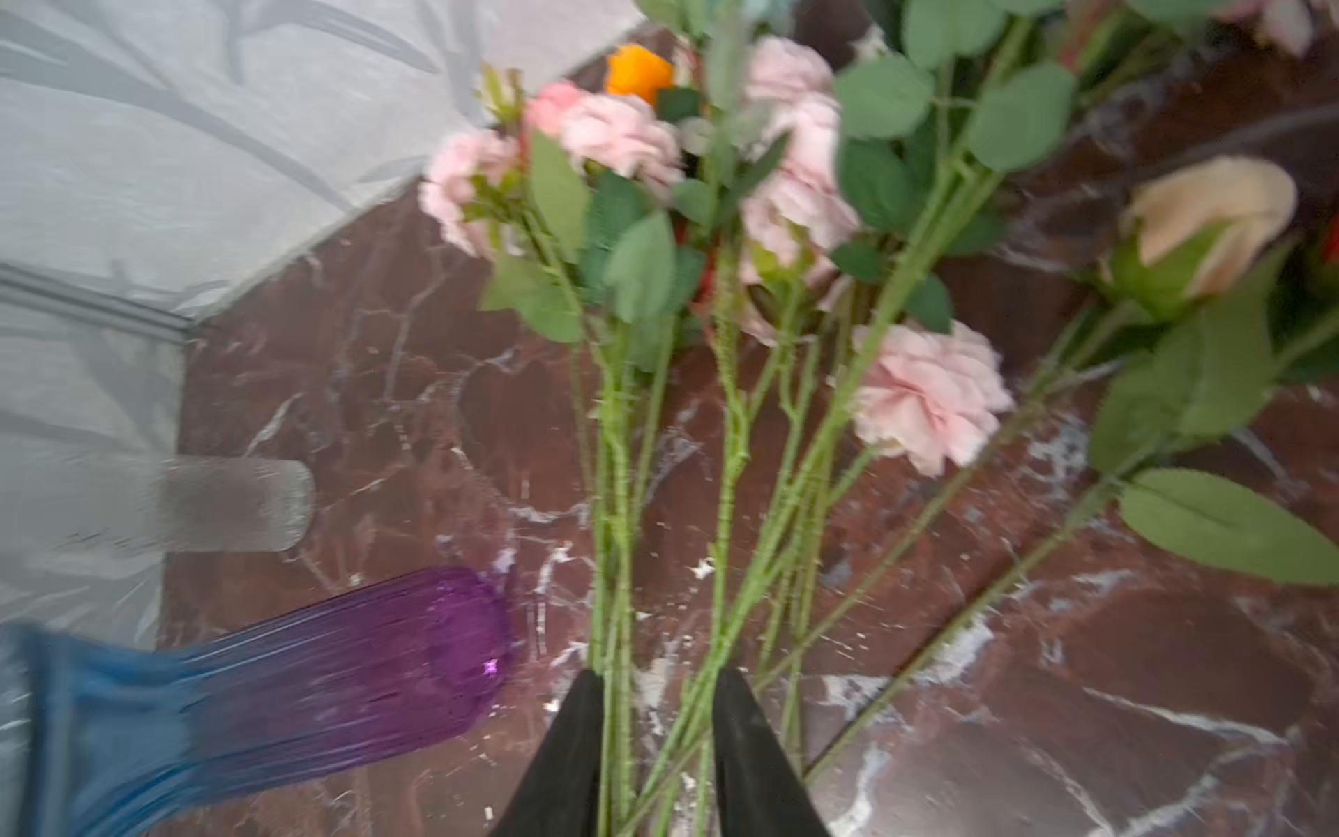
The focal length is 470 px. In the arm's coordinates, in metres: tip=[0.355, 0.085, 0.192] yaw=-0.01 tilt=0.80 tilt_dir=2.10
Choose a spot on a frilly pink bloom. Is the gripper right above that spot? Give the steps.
Frilly pink bloom: at (932, 393)
Spot straight below the gripper: (807, 583)
Offset right in the picture ≈ 0.066 m
Offset up in the picture ≈ 0.082 m
Picture right, in the arm's axes = (cos(yaw), sin(yaw)) = (cos(-0.01), sin(-0.01)) = (1.000, -0.010)
Picture up, in the arm's axes = (-sin(yaw), cos(yaw)) = (0.010, 1.000)
Move = offset right × picture right + offset up × picture up = 0.066 × (1.000, -0.010) + 0.082 × (0.010, 1.000) = (0.067, 0.081) m
Target = tip + move = (0.355, 0.085) + (0.067, 0.081) = (0.422, 0.166) m
Length of the move = √(0.067² + 0.081²) = 0.105 m
Lined up (within 0.02 m)? 0.105 ≥ 0.02, so no
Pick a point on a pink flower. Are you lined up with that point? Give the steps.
Pink flower: at (616, 134)
Spot straight below the gripper: (807, 583)
Offset right in the picture ≈ -0.067 m
Offset up in the picture ≈ 0.220 m
Picture right, in the arm's axes = (cos(yaw), sin(yaw)) = (cos(-0.01), sin(-0.01)) = (1.000, -0.010)
Picture up, in the arm's axes = (-sin(yaw), cos(yaw)) = (0.010, 1.000)
Move = offset right × picture right + offset up × picture up = -0.067 × (1.000, -0.010) + 0.220 × (0.010, 1.000) = (-0.065, 0.221) m
Target = tip + move = (0.355, 0.085) + (-0.065, 0.221) = (0.290, 0.306) m
Length of the move = √((-0.065)² + 0.221²) = 0.230 m
Lined up (within 0.02 m)? 0.230 ≥ 0.02, so no
